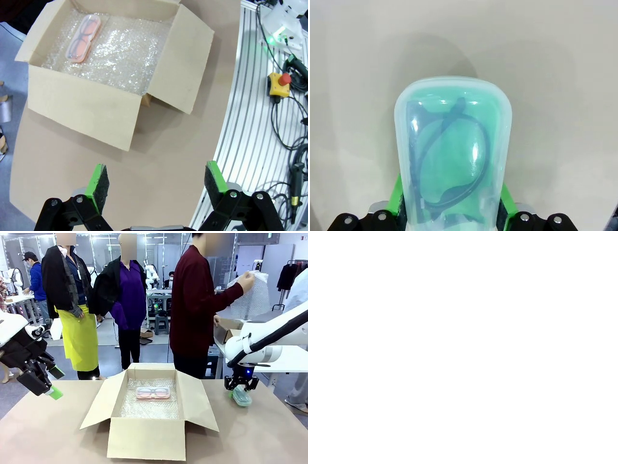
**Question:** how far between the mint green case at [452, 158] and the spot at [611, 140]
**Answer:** about 155 mm

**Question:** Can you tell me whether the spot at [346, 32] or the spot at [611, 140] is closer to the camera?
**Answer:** the spot at [346, 32]

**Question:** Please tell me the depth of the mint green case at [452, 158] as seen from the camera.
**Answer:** about 110 mm

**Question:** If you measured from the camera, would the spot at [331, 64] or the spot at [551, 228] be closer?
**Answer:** the spot at [551, 228]

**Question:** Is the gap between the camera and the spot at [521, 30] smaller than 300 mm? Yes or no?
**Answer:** yes

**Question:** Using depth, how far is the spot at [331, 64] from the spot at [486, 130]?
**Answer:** about 119 mm

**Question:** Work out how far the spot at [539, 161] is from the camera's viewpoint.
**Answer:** about 172 mm

